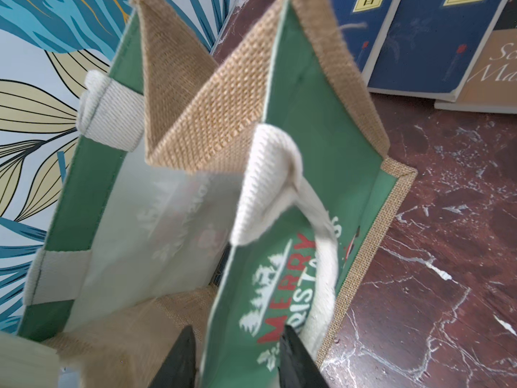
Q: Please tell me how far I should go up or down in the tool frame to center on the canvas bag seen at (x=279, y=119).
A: Up 7.4 cm.
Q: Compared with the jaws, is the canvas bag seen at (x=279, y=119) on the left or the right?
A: Right.
